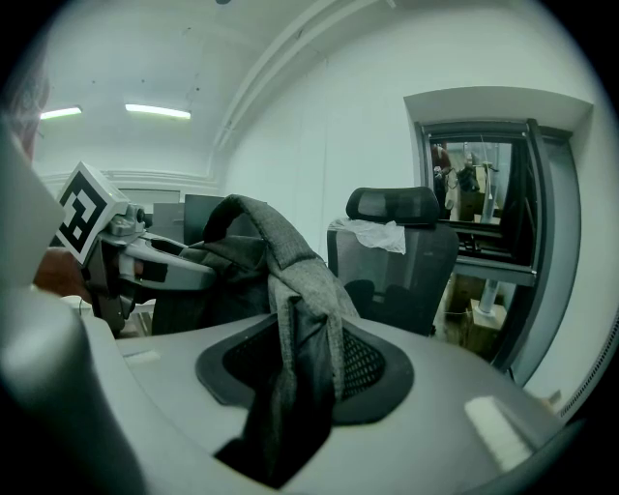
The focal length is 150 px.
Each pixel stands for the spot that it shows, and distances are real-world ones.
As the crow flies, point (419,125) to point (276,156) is 1317 mm.
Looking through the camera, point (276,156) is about 1418 mm away.
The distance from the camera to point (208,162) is 2670 mm.
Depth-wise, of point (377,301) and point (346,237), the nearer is point (377,301).
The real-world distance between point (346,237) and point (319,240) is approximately 402 mm.
